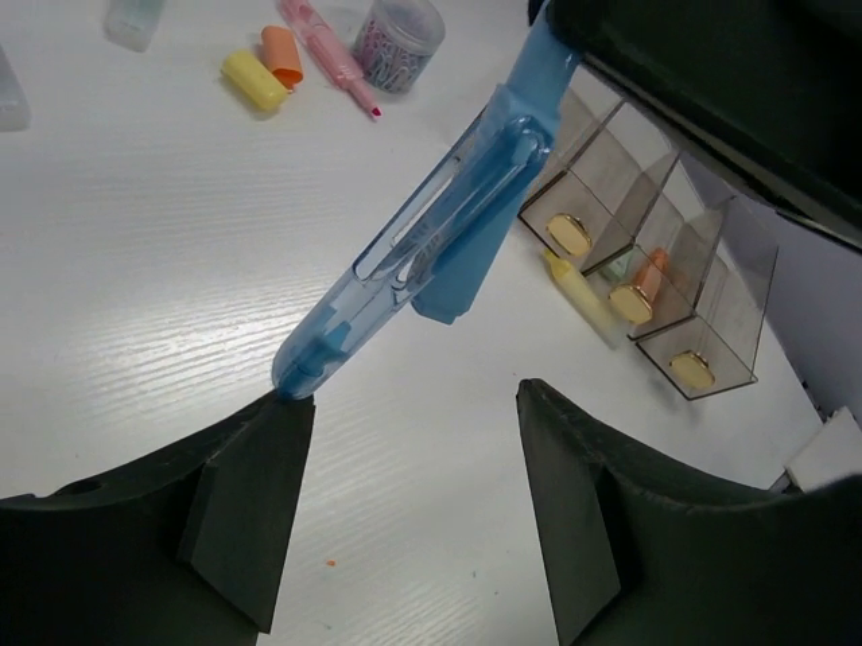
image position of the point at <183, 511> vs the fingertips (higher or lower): lower
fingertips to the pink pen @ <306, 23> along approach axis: 351 mm
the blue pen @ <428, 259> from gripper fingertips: 56 mm
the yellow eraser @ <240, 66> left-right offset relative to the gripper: 122 mm left
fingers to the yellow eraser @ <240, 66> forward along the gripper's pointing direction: 272 mm
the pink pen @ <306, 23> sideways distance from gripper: 91 mm left
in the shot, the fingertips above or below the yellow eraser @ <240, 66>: below
